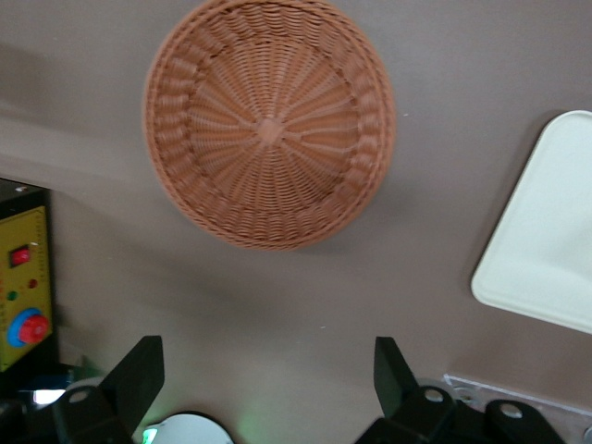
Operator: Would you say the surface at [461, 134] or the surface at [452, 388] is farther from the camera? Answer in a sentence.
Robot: The surface at [452, 388] is more distant.
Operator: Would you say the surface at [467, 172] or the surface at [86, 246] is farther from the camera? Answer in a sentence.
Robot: The surface at [86, 246] is more distant.
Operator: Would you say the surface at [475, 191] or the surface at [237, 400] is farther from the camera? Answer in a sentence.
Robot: The surface at [237, 400] is more distant.
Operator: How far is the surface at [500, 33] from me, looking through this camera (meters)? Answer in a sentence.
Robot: It's 0.399 m away.
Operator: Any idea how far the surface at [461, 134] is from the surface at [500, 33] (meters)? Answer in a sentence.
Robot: I get 0.113 m.
